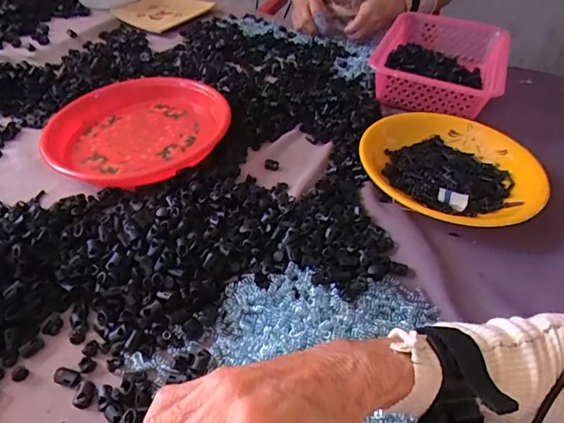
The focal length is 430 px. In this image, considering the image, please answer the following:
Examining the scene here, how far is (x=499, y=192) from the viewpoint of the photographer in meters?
0.583

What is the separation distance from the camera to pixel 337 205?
0.552 m

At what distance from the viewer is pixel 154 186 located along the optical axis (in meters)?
0.536

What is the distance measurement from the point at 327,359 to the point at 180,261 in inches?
8.92

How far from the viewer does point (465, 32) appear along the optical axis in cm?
83.6

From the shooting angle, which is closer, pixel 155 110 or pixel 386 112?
pixel 155 110

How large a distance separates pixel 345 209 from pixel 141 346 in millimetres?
289

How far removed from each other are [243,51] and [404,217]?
524mm

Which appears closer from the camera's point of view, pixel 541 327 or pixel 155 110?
pixel 541 327

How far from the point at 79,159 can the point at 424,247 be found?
0.471m

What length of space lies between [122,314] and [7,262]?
12.5 cm

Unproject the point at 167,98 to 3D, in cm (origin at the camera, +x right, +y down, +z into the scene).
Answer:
(-18.0, -17.8, 67.4)

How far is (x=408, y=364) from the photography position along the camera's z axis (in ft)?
0.816

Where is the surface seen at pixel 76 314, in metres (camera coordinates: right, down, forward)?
(-0.199, 0.100, 0.413)

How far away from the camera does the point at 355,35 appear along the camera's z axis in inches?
38.15

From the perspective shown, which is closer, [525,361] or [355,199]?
[525,361]

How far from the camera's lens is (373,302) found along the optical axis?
430mm

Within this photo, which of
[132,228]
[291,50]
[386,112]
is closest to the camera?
[132,228]

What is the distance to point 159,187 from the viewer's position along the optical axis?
534mm

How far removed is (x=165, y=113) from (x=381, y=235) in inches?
15.19

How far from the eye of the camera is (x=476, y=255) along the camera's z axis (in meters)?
0.511

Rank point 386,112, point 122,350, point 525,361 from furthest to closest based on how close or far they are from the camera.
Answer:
point 386,112 > point 122,350 > point 525,361

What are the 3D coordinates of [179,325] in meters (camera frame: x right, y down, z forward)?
(-0.097, 0.108, 0.404)
